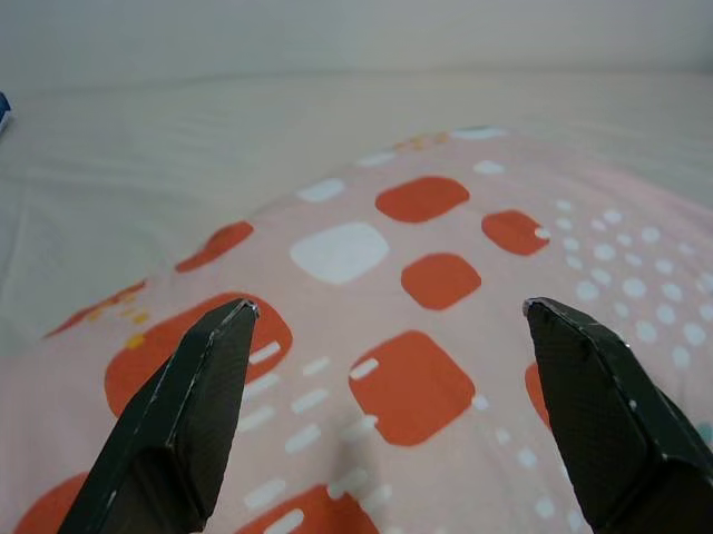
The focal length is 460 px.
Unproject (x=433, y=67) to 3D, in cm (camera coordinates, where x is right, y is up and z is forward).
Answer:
(13.4, 37.1, 83.2)

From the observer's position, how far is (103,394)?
219 mm

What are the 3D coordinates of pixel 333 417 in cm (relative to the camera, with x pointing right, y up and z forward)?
(-1.3, -6.9, 20.6)

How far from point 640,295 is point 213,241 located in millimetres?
280

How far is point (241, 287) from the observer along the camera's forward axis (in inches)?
10.21

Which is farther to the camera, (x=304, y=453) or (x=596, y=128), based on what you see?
(x=596, y=128)

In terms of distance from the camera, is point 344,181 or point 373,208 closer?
point 373,208

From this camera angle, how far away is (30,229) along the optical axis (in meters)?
0.510

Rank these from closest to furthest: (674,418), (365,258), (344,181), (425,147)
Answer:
(674,418) < (365,258) < (344,181) < (425,147)

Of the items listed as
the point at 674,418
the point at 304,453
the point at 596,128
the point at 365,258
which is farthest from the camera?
the point at 596,128

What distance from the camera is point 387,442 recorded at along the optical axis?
20.1 centimetres

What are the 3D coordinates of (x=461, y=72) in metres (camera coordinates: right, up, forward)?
(0.189, 0.369, 0.850)

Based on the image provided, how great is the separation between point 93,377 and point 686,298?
349 mm

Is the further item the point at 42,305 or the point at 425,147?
the point at 42,305

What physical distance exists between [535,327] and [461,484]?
11.9 cm

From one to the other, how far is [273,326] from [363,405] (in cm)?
6.4

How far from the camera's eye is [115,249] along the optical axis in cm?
48.6

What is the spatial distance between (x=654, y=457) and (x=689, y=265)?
0.975 ft

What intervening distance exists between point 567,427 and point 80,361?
0.796ft

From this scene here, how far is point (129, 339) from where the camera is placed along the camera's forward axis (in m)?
0.243

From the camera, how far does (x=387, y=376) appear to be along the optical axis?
0.723ft

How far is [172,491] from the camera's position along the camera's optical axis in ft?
0.228

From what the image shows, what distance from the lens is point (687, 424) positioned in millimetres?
69
